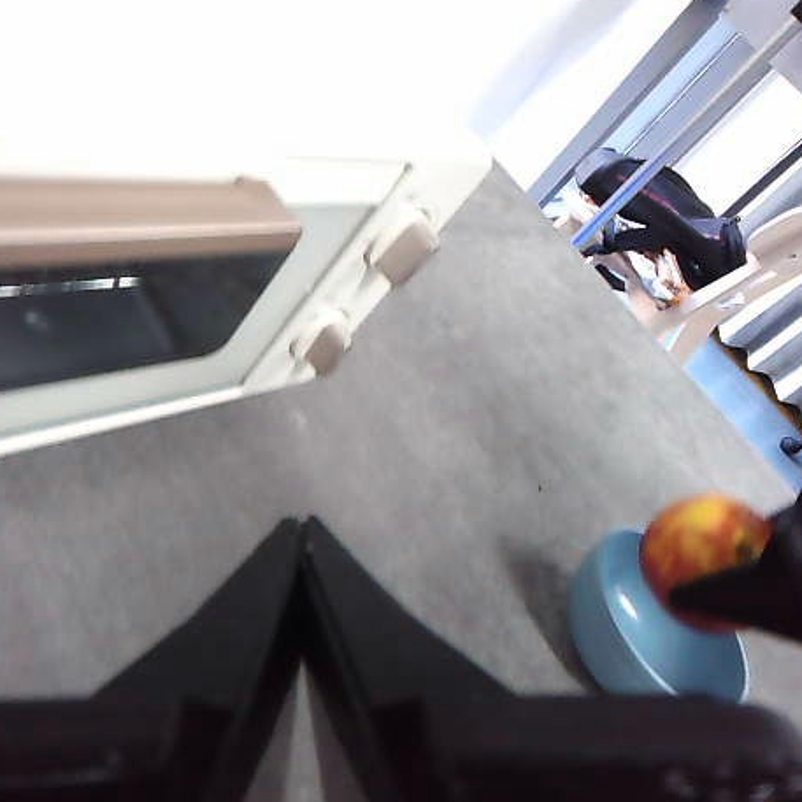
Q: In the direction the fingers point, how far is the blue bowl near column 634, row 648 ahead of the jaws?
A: ~25.7 cm
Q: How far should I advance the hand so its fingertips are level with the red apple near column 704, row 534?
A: ~26.8 cm
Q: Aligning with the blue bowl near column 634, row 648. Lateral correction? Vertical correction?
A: Right by 18.9 cm and down by 22.8 cm
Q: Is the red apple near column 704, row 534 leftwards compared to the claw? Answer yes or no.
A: No
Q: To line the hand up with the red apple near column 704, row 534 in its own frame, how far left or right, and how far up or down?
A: Right by 22.2 cm and down by 16.1 cm
